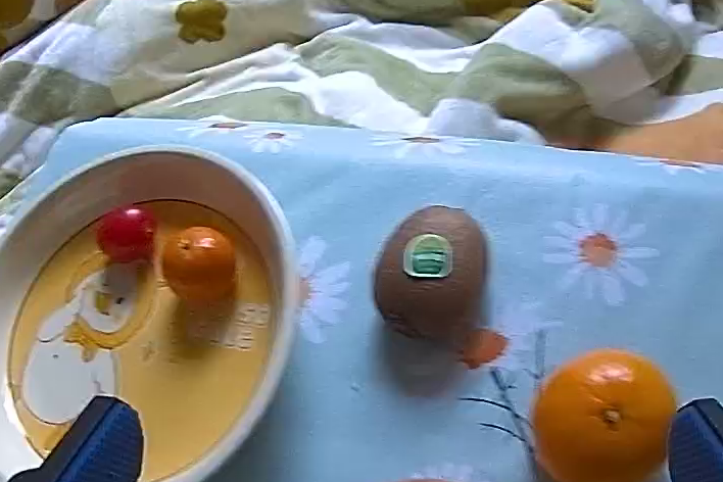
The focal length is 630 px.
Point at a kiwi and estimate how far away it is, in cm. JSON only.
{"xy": [435, 261], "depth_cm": 26.8}
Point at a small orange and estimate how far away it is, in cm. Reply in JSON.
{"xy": [605, 408], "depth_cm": 21.1}
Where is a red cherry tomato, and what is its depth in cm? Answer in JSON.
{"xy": [123, 229], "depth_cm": 30.9}
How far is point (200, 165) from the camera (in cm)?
32.1
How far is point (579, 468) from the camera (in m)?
0.214
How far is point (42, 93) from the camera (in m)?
0.672
